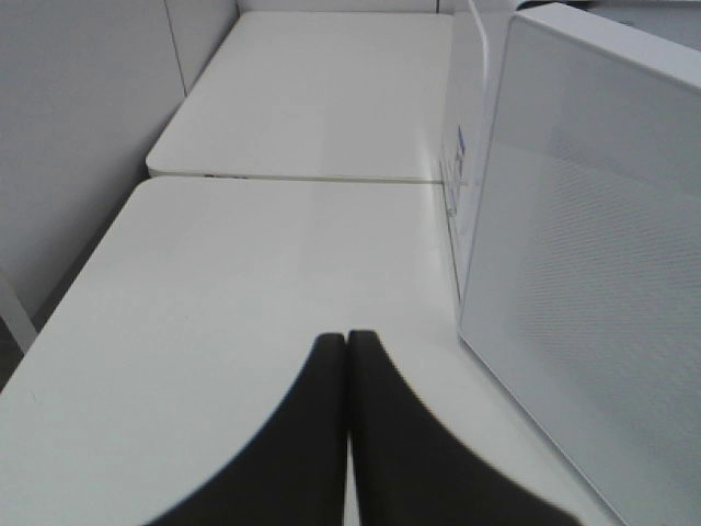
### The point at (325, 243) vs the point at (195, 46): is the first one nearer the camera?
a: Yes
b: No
a: Yes

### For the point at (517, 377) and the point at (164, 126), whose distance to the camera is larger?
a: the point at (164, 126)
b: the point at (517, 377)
a: the point at (164, 126)

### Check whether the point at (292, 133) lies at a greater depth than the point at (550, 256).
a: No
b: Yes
b: Yes

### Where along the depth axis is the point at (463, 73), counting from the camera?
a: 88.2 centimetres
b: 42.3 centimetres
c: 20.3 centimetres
b: 42.3 centimetres

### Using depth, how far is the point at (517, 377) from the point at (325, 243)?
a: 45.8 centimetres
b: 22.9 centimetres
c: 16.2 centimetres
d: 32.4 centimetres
b: 22.9 centimetres

